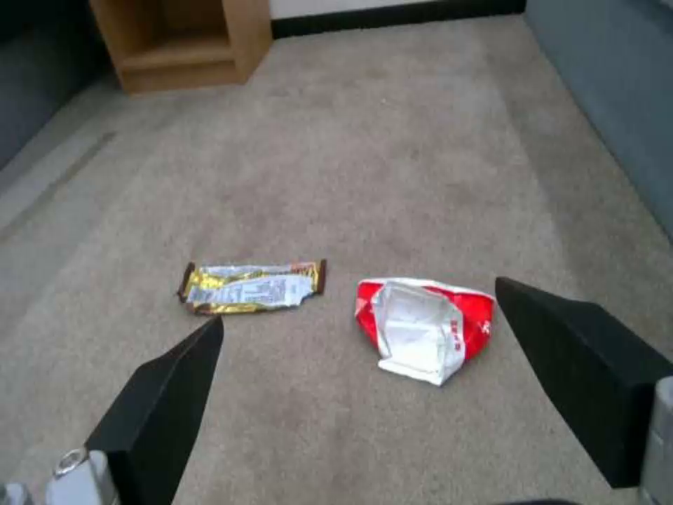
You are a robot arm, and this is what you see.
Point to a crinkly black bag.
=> crinkly black bag not found
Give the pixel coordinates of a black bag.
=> not in the image
